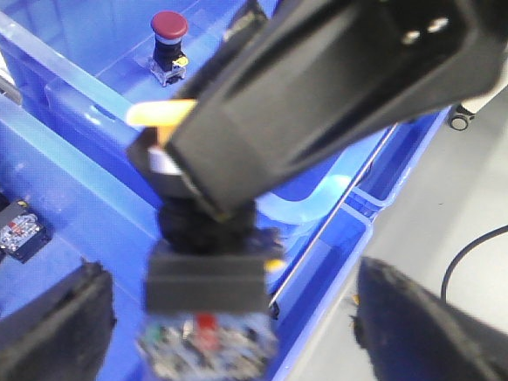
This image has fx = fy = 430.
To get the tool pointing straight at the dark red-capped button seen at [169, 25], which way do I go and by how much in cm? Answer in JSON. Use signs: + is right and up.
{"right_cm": -6.0, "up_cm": 7.6}
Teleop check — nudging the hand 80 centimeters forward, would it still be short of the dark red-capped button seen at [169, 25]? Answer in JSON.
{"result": false}
